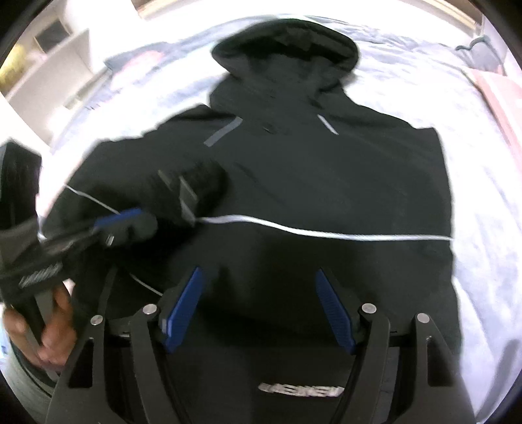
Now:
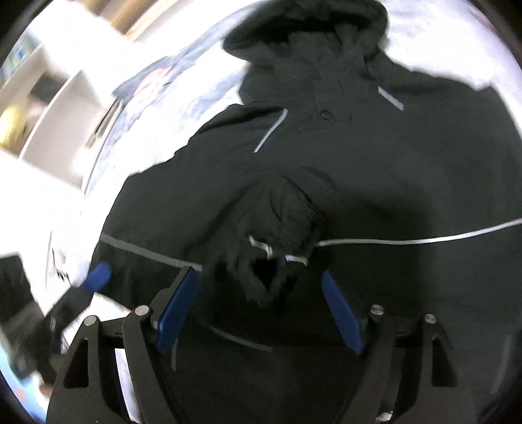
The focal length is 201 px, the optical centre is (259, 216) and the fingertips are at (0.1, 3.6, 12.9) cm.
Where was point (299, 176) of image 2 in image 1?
[232, 170]
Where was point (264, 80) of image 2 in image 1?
[232, 89]
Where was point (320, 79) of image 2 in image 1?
[275, 98]
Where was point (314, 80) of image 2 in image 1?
[270, 98]
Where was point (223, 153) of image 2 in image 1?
[180, 141]
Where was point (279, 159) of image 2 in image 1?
[221, 155]
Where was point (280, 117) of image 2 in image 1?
[232, 123]
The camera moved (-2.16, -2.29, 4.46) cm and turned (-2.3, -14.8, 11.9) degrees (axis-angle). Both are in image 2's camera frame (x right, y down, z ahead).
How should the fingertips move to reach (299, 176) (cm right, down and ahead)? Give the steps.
Same point in image 1: (232, 170)
Lens distortion: too large to triangulate
Estimated depth ~ 17.4 cm
Right of the camera = (x - centre x) * depth / focal length = (299 - 259) * 17.4 / 201 = 3.5 cm
Down from the camera = (y - centre y) * depth / focal length = (176 - 216) * 17.4 / 201 = -3.5 cm
Offset = (right, down, depth) - fingertips = (3.5, -3.5, 17.4) - (0.1, 3.6, 12.9) = (3.4, -7.1, 4.5) cm
Between the fingers? no
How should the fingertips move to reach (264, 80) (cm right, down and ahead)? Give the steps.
Same point in image 1: (232, 89)
Lens distortion: too large to triangulate
Estimated depth ~ 22.1 cm
Right of the camera ~ 0.7 cm
Down from the camera ~ -17.9 cm
Offset = (right, down, depth) - fingertips = (0.7, -17.9, 22.1) - (0.1, 3.6, 12.9) = (0.6, -21.5, 9.2) cm
Between the fingers? no
